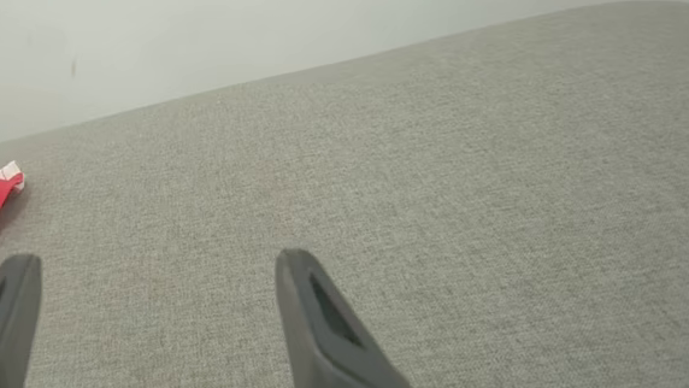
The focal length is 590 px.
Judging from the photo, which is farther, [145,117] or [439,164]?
[145,117]

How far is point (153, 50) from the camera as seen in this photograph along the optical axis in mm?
563

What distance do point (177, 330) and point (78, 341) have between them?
4.0 centimetres

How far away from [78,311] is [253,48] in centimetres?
41.7

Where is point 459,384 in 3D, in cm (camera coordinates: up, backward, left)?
(-5.8, -18.8, -3.5)

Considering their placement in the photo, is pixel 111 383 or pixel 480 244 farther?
pixel 480 244

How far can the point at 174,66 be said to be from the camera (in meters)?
0.576

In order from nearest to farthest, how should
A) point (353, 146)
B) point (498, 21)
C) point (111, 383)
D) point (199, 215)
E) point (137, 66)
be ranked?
1. point (111, 383)
2. point (199, 215)
3. point (353, 146)
4. point (137, 66)
5. point (498, 21)

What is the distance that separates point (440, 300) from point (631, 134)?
0.140 m

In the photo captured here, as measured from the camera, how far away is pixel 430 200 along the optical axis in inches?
10.53

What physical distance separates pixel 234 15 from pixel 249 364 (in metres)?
0.445

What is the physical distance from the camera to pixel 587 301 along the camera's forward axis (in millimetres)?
216

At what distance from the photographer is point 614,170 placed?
0.912 ft

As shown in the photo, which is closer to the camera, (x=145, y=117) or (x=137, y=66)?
(x=145, y=117)

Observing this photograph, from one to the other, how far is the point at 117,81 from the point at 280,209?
37.7cm

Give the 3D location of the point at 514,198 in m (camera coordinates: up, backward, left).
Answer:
(-0.003, -0.265, -0.067)

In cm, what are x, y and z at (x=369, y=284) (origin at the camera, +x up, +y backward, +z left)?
(-3.4, -22.5, -0.9)

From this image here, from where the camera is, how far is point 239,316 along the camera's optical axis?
0.212 m

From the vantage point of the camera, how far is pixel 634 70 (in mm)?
365

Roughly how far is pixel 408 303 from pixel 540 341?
1.63 inches

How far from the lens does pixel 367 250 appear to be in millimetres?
242

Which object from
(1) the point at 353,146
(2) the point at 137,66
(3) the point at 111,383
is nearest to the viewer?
(3) the point at 111,383

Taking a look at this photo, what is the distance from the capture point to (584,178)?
275mm
